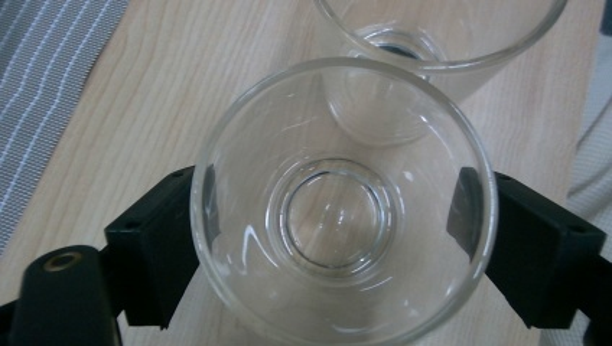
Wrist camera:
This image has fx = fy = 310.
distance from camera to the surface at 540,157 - 15.9 cm
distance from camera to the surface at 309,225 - 15.9 cm
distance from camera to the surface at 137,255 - 6.7 cm
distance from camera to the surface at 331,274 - 14.8 cm
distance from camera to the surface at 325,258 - 15.3 cm
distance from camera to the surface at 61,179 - 17.7 cm
